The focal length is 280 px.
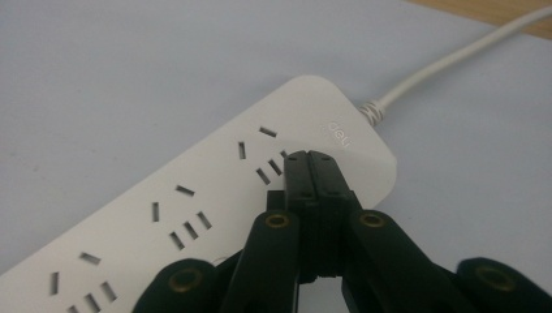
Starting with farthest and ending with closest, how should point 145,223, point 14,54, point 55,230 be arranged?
1. point 14,54
2. point 55,230
3. point 145,223

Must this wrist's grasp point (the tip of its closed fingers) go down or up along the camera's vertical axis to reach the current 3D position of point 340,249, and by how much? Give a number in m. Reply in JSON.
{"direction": "down", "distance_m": 0.019}

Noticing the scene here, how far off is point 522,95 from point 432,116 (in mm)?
66

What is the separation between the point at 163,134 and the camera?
0.512 ft

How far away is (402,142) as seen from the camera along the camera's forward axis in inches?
6.60

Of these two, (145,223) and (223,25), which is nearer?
(145,223)

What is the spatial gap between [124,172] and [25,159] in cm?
5.2

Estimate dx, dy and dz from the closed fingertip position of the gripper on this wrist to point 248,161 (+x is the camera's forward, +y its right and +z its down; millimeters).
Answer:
(13, -21, -4)

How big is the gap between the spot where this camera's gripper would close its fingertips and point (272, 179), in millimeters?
16

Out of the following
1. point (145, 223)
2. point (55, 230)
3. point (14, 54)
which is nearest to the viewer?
point (145, 223)

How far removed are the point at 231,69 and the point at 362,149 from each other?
0.092 m

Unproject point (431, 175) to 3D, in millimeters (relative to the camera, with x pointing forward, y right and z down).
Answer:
(164, 91, 11)

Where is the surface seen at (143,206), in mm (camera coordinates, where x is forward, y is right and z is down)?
(117, -55, 21)

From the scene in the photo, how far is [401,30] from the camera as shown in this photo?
188 millimetres

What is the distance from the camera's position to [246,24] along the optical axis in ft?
0.586

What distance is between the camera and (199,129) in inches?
6.25

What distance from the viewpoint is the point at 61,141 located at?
0.151m

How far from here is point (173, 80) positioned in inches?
6.49

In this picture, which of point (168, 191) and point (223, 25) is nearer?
point (168, 191)

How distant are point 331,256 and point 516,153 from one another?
0.165 meters

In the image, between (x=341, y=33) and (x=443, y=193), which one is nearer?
(x=443, y=193)

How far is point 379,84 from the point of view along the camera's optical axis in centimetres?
17.6

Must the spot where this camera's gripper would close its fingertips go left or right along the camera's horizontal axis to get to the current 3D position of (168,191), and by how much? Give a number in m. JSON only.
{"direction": "left", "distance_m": 0.054}

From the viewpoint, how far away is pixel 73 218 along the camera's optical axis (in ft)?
0.464

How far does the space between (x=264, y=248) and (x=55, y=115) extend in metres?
0.156

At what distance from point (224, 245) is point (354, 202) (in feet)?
0.203

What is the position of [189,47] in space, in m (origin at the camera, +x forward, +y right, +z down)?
(0.171, -0.052, -0.066)
